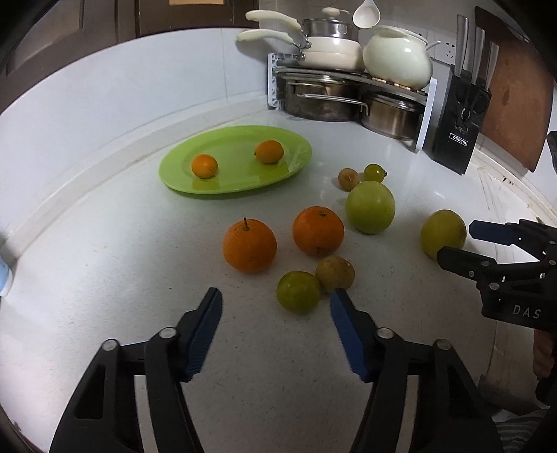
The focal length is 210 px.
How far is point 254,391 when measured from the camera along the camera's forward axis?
10.6 centimetres

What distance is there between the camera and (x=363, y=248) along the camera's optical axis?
182 mm

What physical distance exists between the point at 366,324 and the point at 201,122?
47.0 cm

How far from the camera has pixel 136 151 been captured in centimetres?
31.8

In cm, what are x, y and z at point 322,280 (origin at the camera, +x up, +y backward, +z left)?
(-3.0, -14.2, -3.2)

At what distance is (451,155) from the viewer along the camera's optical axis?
301 mm

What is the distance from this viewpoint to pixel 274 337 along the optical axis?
0.131 meters

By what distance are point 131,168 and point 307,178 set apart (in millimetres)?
316

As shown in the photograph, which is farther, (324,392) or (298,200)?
(298,200)

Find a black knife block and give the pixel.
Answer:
[458, 129]

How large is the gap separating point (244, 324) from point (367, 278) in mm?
101

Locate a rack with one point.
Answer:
[348,75]

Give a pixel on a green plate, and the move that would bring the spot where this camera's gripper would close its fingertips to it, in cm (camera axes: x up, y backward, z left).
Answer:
(299, 153), offset (14.9, -14.9, -3.3)

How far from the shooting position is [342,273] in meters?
0.139

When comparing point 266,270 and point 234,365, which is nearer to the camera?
point 234,365

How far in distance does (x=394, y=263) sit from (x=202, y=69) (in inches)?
19.15

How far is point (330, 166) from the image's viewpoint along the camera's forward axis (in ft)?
0.938

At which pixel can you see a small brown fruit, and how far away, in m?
(335, 273), 0.139 m

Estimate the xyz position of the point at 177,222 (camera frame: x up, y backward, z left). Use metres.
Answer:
(0.015, -0.210, 0.104)

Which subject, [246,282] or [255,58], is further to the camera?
[255,58]

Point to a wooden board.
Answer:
(515, 105)

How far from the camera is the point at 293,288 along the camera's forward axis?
13.2 cm

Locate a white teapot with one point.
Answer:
(397, 58)
